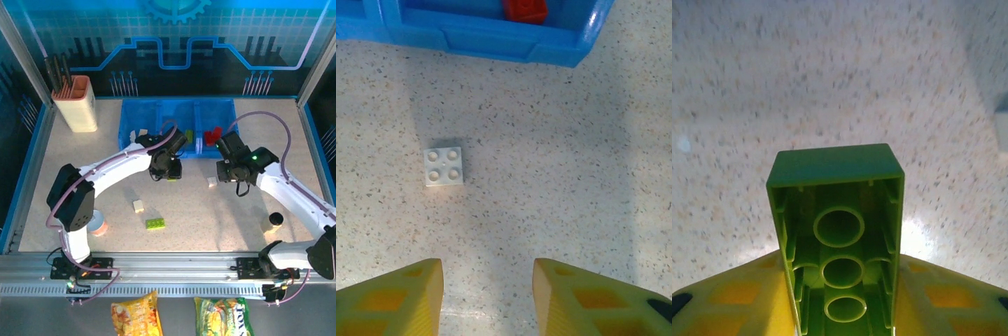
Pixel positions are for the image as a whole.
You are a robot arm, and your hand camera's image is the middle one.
Tool tip moves 11 cm along its heading. Still short of the bright blue plastic tray at x=469, y=38 afterwards?
=> yes
In its own camera frame, must the tool tip rise or drop to point straight at the bright blue plastic tray at x=469, y=38?
=> up
Which way, and how far, should the hand shift sideways to be centered on the bright blue plastic tray at x=469, y=38 (centimetres)?
=> left by 1.3
